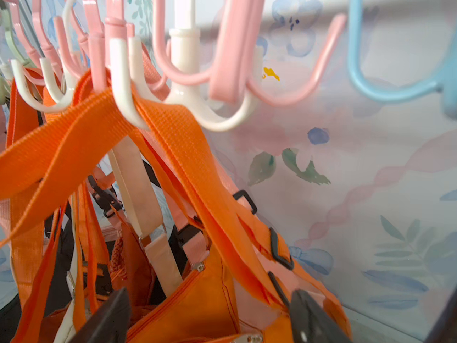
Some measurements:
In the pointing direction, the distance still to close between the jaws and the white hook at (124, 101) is 3.8 cm.
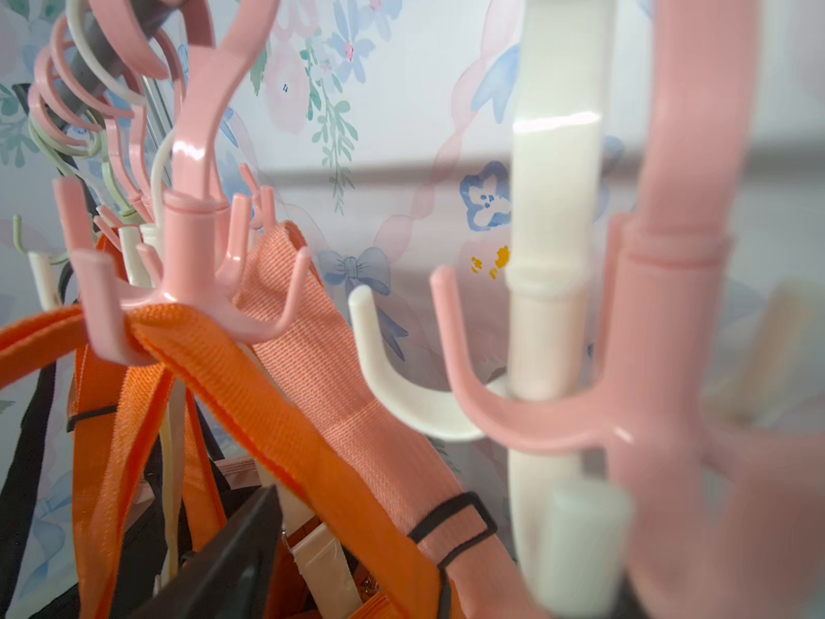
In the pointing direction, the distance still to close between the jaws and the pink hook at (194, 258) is 2.6 cm.
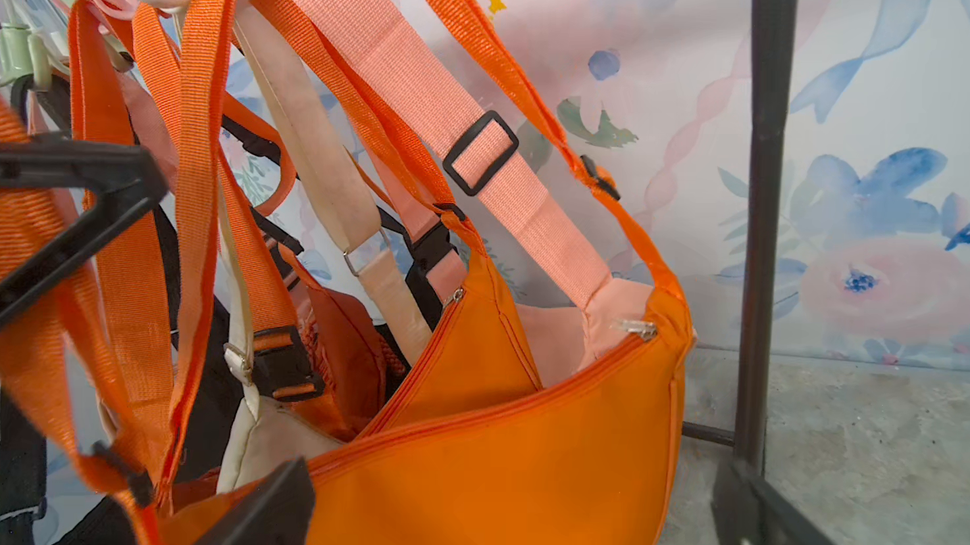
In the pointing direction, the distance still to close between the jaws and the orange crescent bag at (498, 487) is 12.6 cm.
